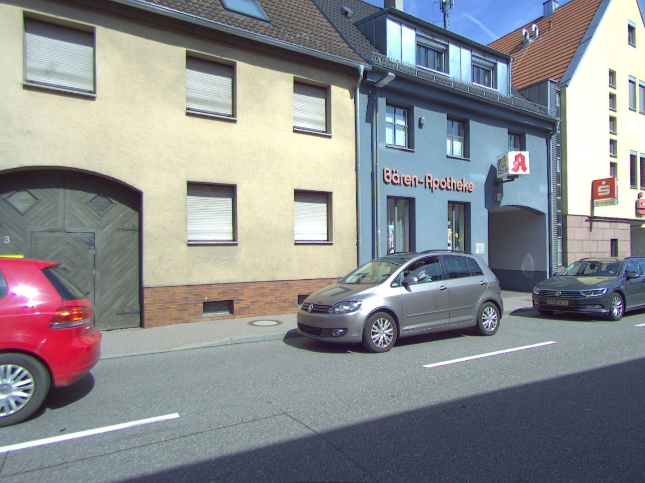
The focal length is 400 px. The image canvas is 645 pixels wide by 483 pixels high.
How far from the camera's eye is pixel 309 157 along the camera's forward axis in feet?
32.4

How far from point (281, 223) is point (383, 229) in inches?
121

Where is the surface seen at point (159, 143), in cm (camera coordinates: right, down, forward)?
(-331, -192, 817)

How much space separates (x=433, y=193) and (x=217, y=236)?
21.9ft

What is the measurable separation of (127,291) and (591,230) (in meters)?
17.8

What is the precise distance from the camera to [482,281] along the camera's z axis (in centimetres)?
741

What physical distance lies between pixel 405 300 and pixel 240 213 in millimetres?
4388

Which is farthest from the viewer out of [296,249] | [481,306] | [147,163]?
[296,249]

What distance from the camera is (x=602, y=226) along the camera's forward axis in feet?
56.8

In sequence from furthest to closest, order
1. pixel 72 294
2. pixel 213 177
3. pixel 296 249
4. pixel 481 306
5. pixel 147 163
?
pixel 296 249 > pixel 213 177 > pixel 147 163 > pixel 481 306 > pixel 72 294

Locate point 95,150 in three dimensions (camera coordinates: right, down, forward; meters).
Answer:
(-4.26, -1.65, 7.56)

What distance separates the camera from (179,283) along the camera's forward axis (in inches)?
326

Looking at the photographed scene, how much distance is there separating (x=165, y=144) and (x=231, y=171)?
1412mm

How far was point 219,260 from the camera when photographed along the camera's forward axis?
8715 millimetres

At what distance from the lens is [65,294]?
3.88 m

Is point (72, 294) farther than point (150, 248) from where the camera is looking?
No

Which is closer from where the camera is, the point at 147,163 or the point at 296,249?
the point at 147,163

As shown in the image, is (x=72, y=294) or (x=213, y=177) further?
(x=213, y=177)

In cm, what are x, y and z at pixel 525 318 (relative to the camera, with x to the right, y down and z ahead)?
(476, 174, 918)

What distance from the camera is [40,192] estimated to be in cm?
738

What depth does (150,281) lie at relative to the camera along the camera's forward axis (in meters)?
7.98

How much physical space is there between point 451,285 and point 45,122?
7747mm

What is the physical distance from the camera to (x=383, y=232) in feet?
36.1
